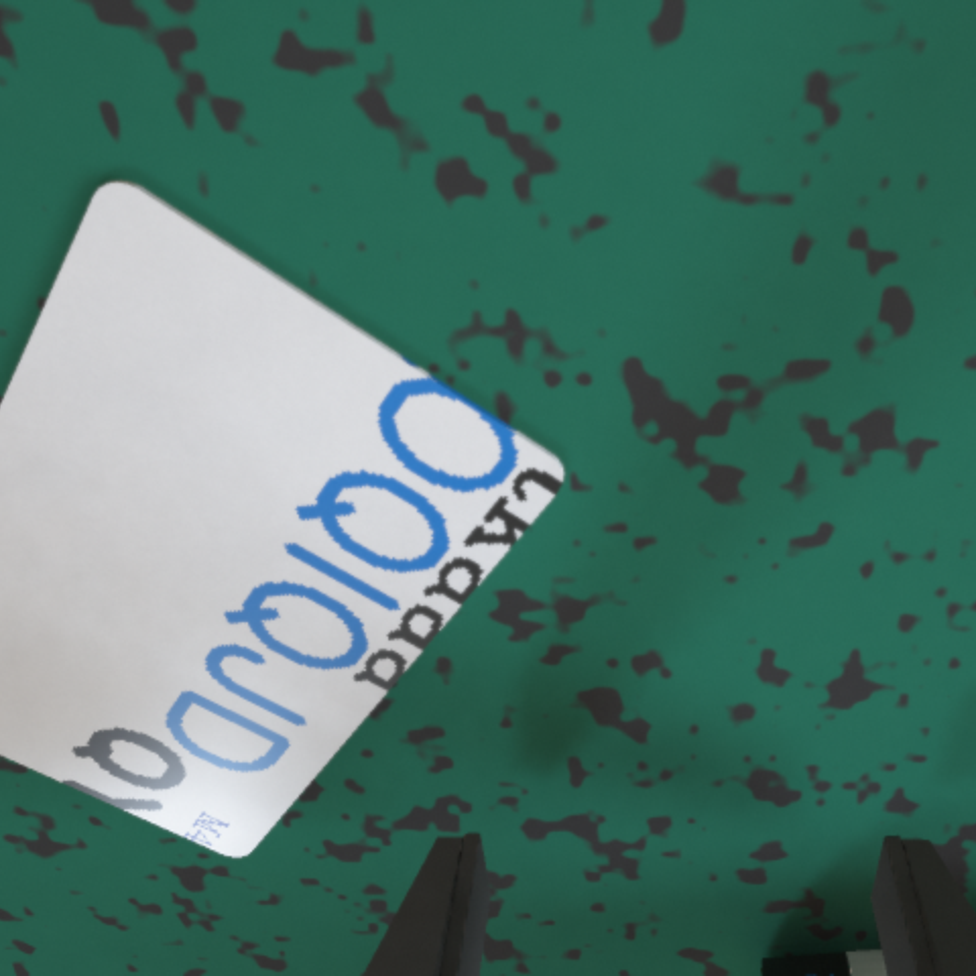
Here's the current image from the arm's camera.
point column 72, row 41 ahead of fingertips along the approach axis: 0.015 m
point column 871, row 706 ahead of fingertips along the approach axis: 0.010 m
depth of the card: 0.112 m
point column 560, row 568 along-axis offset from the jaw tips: 0.011 m
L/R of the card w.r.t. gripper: Left
